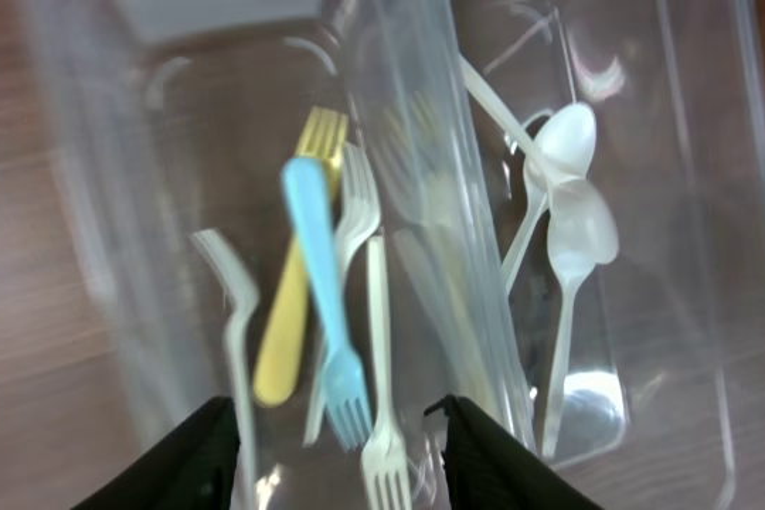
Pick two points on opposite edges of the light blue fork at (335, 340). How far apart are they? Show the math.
True size ≈ 17.1 cm
Opposite edges: (299, 157), (356, 446)
Size in pixels = sqrt((356 - 299)^2 + (446 - 157)^2) = 295 px
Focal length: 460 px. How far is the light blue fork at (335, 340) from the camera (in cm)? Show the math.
Distance from the camera = focal length * true size / size in pixels = 460 * 17.1 / 295 = 26.7 cm
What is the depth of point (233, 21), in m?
0.25
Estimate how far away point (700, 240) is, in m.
0.31
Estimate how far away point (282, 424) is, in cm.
26.5
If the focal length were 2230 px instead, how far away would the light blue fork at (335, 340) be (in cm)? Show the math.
Distance from the camera = focal length * true size / size in pixels = 2230 * 17.1 / 295 = 129.3 cm
